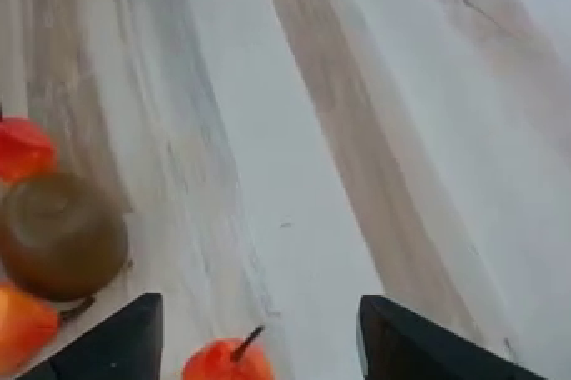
What sign is the brown ball's horizontal offset from centre if leftward counts as positive, positive or negative?
positive
If the photo were rotated a quarter turn clockwise, would the brown ball end up nearer the bottom or top?
top
